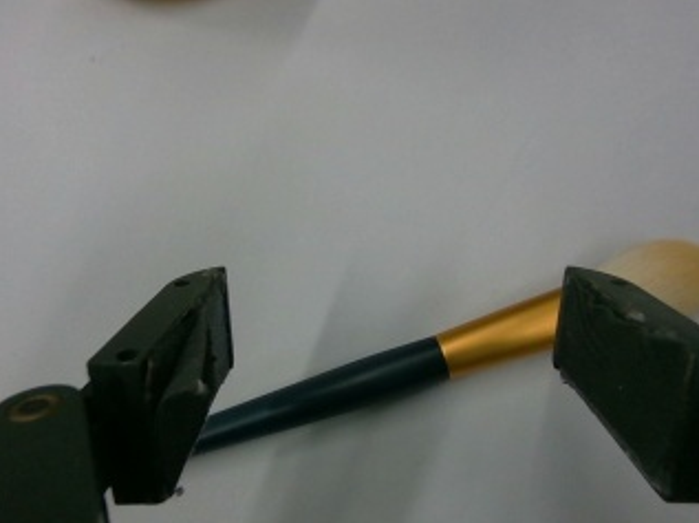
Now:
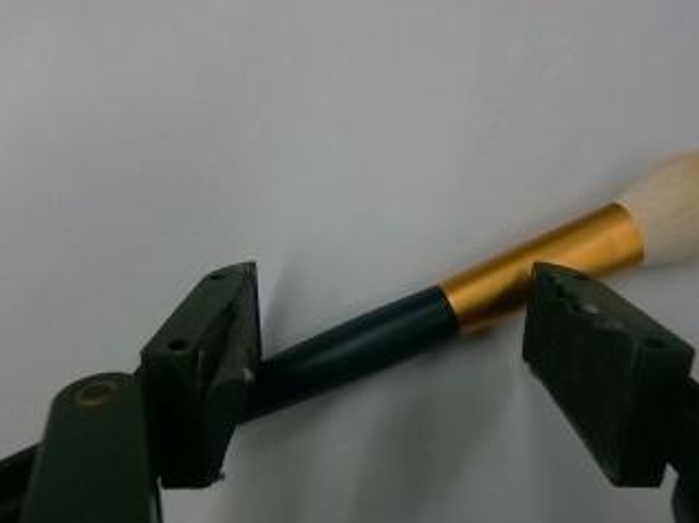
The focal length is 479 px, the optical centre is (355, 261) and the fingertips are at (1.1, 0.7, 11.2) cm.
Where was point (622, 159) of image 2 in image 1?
[598, 239]
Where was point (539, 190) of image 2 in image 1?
[524, 263]
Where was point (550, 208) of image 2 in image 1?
[533, 278]
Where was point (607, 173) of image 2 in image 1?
[584, 251]
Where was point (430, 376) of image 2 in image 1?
[423, 410]
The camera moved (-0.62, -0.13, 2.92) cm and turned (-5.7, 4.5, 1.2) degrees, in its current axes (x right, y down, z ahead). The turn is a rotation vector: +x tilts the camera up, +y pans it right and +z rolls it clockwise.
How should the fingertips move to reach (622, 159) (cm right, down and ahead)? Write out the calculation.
Match in image 1: (598, 239)
Lens distortion: small
Without the rotation = (598, 239) rotated by (5.7, -4.5, -1.2) degrees = (554, 188)
Parallax in x = 554 - 622 = -68 px
Pixels from centre = 554 - 355 = 199 px
Depth = (focal length * move right - pixels from centre * move ahead) / parallax = (479 * (-0.62) - 199 * 2.92) / (-68) = (-296.98 - 581.08) / (-68) = -878.06 / (-68) = 12.9 cm
Right of the camera = (x - centre x) * depth / focal length = (622 - 355) * 12.9 / 479 = 7.2 cm
Down from the camera = (y - centre y) * depth / focal length = (159 - 261) * 12.9 / 479 = -2.7 cm
From the fingertips = (right, down, depth) - fingertips = (7.2, -2.7, 12.9) - (1.1, 0.7, 11.2) = (6.1, -3.4, 1.7) cm
Between the fingers? no
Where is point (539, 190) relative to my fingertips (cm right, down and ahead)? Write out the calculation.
Match in image 1: (524, 263)
Lens distortion: small
Without the rotation = (524, 263) rotated by (5.7, -4.5, -1.2) degrees = (483, 213)
Parallax in x = 483 - 539 = -56 px
Pixels from centre = 483 - 355 = 128 px
Depth = (focal length * move right - pixels from centre * move ahead) / parallax = (479 * (-0.62) - 128 * 2.92) / (-56) = (-296.98 - 373.76) / (-56) = -670.74 / (-56) = 12.0 cm
Right of the camera = (x - centre x) * depth / focal length = (539 - 355) * 12.0 / 479 = 4.6 cm
Down from the camera = (y - centre y) * depth / focal length = (190 - 261) * 12.0 / 479 = -1.8 cm
From the fingertips = (right, down, depth) - fingertips = (4.6, -1.8, 12.0) - (1.1, 0.7, 11.2) = (3.5, -2.5, 0.8) cm
Between the fingers? no
